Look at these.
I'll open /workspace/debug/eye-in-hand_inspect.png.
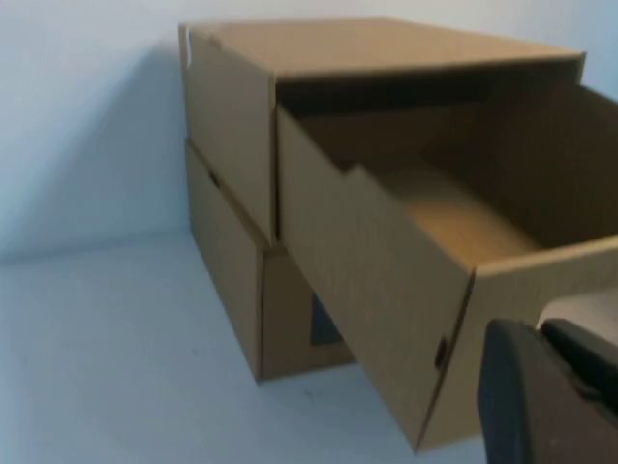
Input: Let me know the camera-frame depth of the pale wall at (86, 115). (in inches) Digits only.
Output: 23.8
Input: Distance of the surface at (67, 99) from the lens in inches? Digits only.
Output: 23.1
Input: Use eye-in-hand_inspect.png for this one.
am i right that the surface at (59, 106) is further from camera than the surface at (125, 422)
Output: yep
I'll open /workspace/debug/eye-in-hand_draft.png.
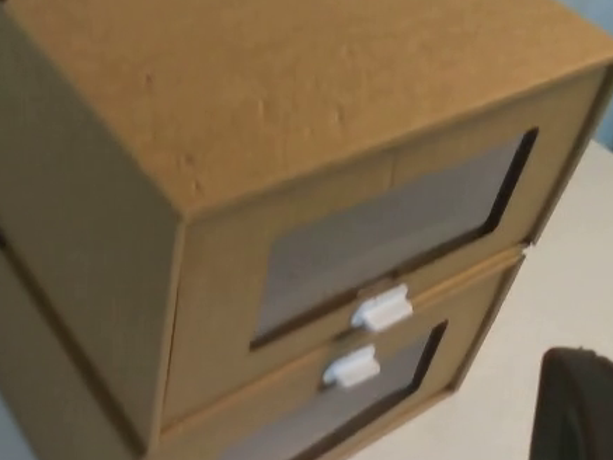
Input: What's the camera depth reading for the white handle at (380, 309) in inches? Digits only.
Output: 15.1
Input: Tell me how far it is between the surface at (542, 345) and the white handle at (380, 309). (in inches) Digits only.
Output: 10.8
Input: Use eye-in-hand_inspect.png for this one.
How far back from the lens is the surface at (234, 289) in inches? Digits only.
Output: 20.7
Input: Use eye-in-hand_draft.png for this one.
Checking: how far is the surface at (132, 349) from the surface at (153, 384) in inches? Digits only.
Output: 0.6
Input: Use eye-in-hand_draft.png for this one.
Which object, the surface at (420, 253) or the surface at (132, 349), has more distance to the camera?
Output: surface at (420, 253)
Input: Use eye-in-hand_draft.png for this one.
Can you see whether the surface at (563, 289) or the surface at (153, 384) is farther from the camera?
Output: surface at (563, 289)
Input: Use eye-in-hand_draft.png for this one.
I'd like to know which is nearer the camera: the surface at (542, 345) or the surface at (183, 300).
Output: surface at (183, 300)
